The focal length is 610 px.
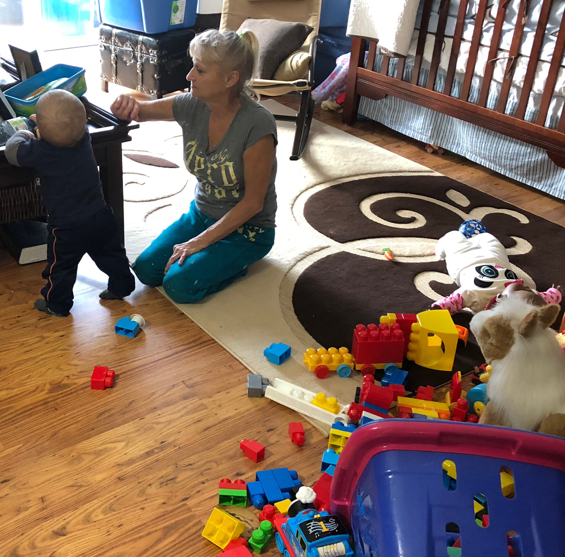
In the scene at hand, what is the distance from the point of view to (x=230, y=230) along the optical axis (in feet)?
6.15

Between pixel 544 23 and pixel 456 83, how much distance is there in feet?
1.73

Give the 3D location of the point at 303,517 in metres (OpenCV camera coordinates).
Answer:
(0.04, 0.44, 1.13)

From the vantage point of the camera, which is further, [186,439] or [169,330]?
[169,330]

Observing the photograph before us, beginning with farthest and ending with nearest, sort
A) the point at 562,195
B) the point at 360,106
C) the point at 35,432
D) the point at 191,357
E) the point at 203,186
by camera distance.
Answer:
the point at 360,106
the point at 562,195
the point at 203,186
the point at 191,357
the point at 35,432

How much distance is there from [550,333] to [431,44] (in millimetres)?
2123

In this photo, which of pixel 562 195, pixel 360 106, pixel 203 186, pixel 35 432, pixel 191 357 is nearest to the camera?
pixel 35 432

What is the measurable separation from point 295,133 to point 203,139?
3.99 feet

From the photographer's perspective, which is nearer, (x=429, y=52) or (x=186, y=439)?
(x=186, y=439)

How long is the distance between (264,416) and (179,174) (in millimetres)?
1485

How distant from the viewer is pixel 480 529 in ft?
3.00

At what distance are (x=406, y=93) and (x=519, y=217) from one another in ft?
3.12

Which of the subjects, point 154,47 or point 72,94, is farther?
point 154,47

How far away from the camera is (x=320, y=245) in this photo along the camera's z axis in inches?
88.1

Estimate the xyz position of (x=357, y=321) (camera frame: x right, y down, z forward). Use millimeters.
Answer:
(226, 131, 1844)

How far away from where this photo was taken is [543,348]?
3.92 ft

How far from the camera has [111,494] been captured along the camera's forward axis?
1279 mm

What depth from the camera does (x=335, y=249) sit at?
7.30ft

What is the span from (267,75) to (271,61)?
7 cm

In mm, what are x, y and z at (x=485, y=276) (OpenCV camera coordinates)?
(623, -7, 1873)

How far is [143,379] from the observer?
5.21 feet

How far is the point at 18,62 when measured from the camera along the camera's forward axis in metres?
2.00

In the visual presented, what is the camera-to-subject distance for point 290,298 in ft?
6.37
